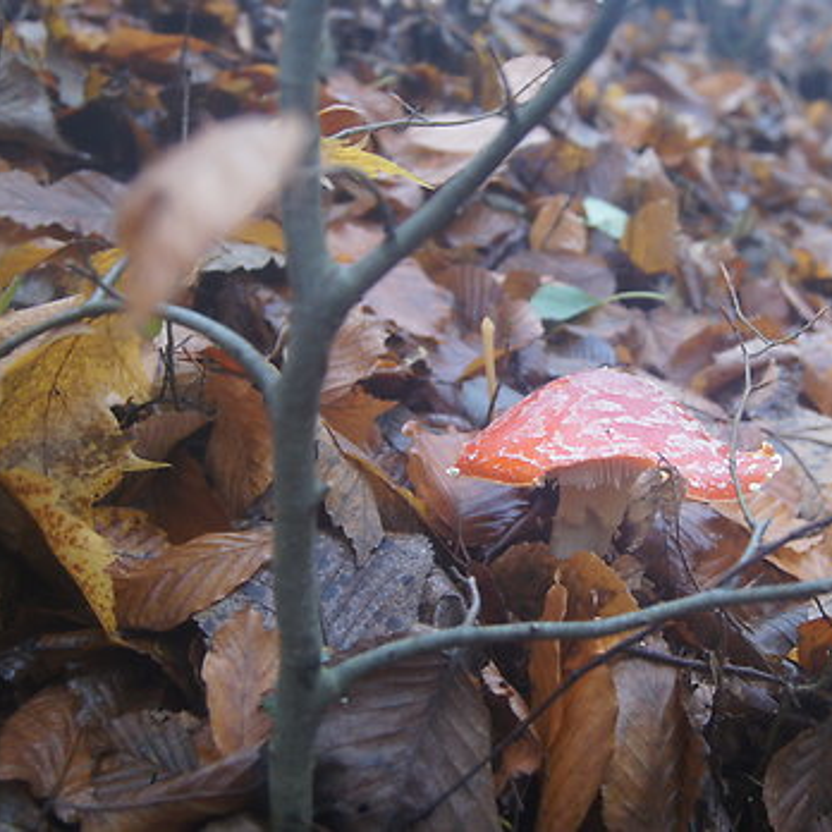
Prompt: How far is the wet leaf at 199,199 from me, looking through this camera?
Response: 18.7 centimeters

